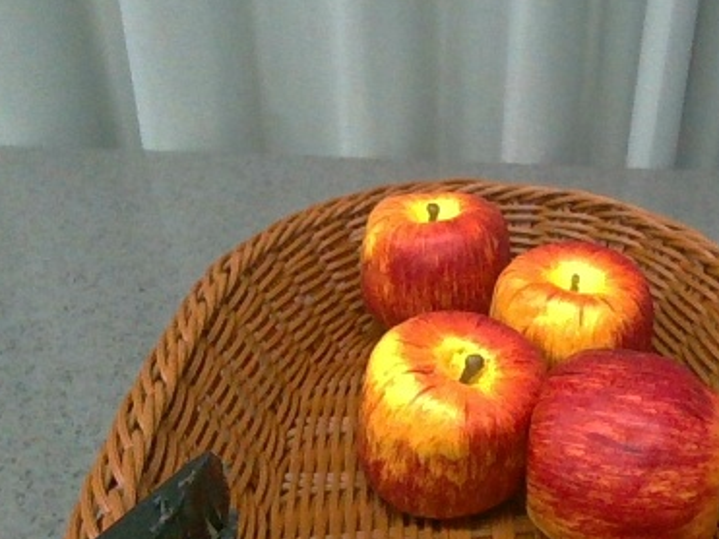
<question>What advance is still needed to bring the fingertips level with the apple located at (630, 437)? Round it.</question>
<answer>0.10 meters</answer>
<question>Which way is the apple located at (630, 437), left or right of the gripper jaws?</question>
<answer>right</answer>
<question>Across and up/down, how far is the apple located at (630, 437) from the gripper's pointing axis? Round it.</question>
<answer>right: 0.04 meters; down: 0.08 meters</answer>
